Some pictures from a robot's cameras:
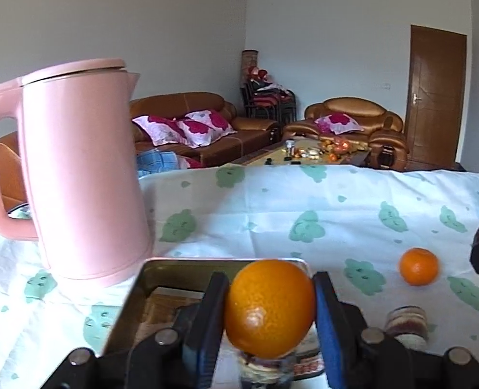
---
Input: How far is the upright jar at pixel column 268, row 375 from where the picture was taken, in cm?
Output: 16.0 centimetres
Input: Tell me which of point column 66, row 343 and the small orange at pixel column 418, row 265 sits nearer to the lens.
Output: point column 66, row 343
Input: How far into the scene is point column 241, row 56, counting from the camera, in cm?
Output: 446.9 centimetres
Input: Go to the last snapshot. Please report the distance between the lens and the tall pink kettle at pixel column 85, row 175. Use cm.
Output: 25.6 centimetres
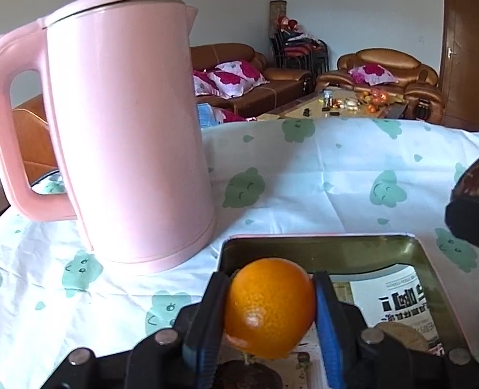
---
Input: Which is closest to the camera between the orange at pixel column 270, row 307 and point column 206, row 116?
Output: the orange at pixel column 270, row 307
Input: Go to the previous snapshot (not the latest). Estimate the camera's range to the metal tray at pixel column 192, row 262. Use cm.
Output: 26.0 centimetres
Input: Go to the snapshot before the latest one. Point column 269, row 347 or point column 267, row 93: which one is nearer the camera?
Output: point column 269, row 347
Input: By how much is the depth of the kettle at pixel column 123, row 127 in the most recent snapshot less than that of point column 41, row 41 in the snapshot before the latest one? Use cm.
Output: 156.0 centimetres
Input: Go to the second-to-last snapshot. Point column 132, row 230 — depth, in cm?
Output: 31.1 centimetres
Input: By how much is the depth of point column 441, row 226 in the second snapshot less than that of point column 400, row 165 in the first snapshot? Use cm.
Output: 271.8 centimetres
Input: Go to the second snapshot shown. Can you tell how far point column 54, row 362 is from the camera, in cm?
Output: 16.4 centimetres
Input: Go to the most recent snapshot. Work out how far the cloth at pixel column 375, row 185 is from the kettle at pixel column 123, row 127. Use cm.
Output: 29.1 centimetres
